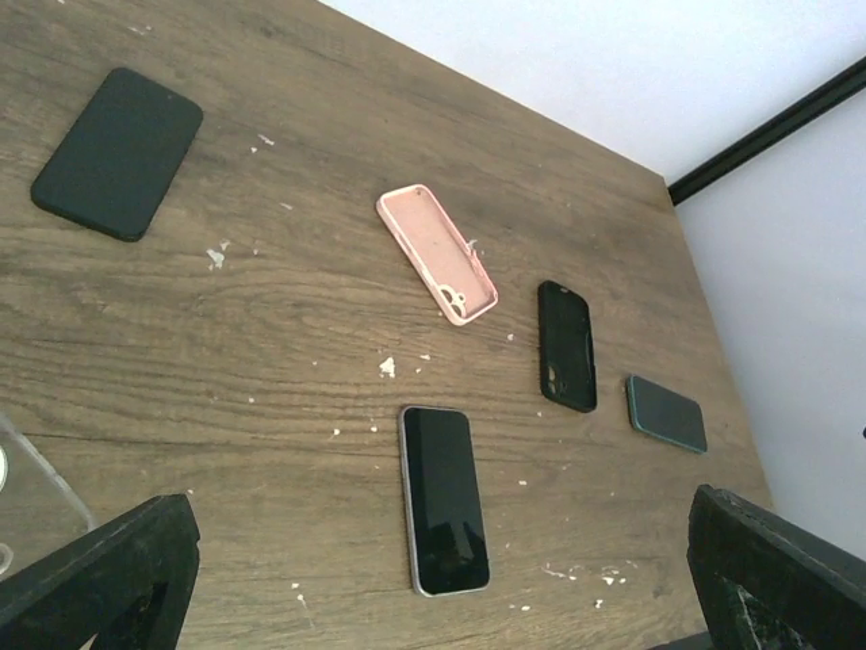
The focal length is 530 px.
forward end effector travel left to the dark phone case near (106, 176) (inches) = 12.4
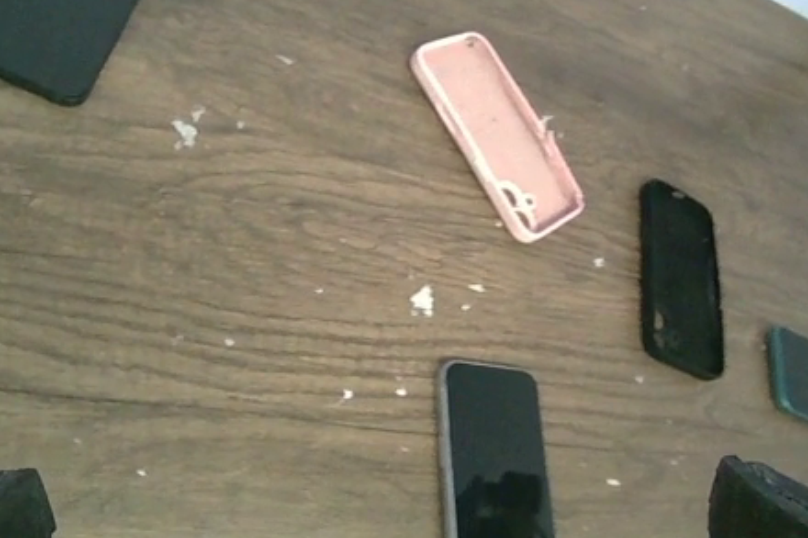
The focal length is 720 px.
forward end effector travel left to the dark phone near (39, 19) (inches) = 11.8
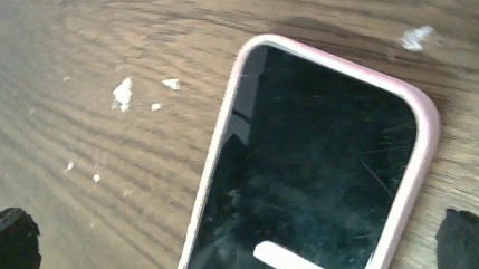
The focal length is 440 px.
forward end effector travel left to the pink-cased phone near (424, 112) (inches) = 1.3
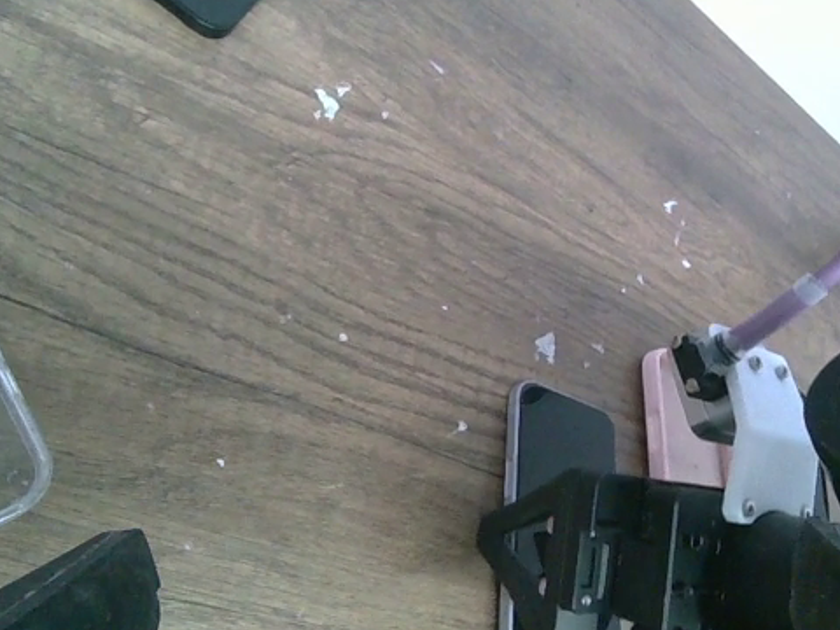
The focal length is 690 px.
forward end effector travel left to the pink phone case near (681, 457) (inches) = 10.3
